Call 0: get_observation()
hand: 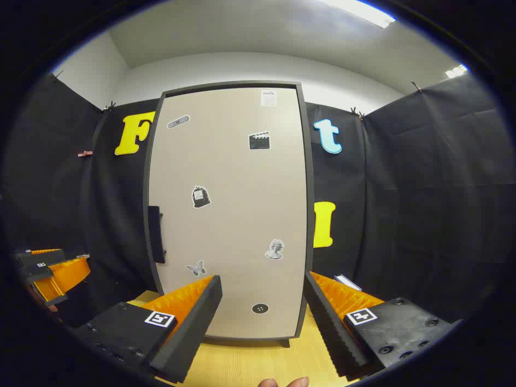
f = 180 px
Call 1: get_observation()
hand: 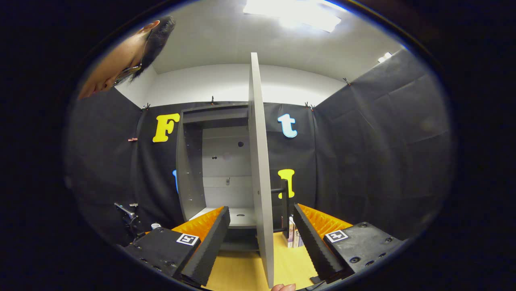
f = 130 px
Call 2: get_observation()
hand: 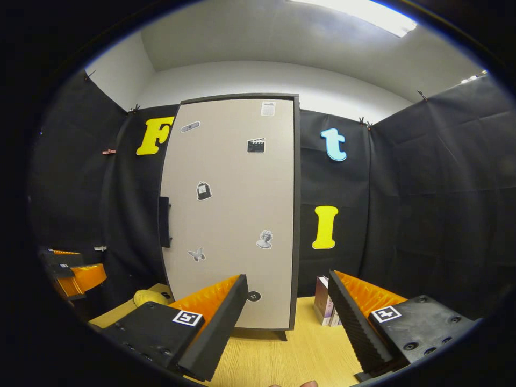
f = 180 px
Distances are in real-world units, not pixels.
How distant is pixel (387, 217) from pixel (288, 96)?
94.8 centimeters
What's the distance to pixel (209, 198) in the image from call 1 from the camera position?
74.2 centimeters
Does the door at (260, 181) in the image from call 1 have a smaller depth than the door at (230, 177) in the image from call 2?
Yes
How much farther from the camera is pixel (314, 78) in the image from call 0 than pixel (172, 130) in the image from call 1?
37.1 centimeters
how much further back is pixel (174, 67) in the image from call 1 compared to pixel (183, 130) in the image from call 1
73.2 centimeters
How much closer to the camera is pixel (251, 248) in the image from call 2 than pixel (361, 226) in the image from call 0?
65.0 centimeters
